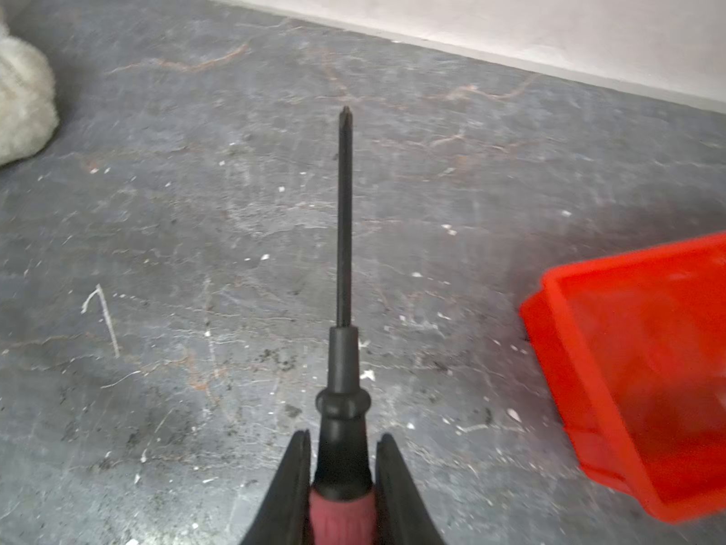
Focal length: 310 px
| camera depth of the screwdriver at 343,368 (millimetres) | 83 |
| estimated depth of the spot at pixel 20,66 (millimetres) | 277 |
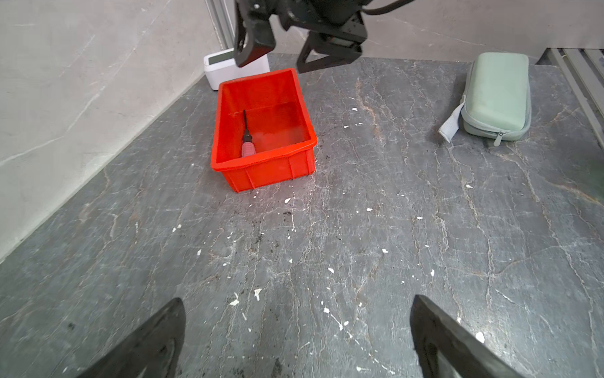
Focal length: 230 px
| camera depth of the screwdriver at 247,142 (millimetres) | 378 |
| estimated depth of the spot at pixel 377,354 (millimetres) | 198 |
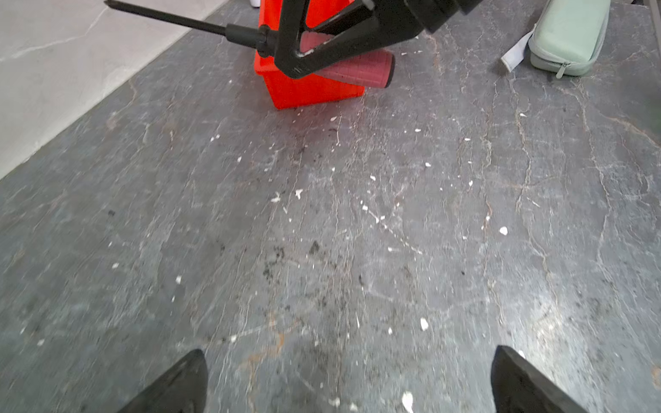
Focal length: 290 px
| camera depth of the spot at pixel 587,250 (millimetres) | 235 |
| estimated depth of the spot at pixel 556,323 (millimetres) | 209 |
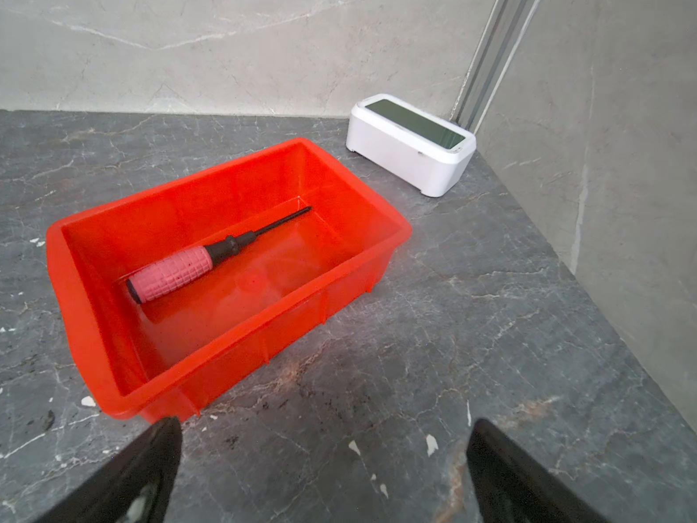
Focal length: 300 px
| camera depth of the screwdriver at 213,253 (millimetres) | 228 |
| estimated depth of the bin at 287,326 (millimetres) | 186 |
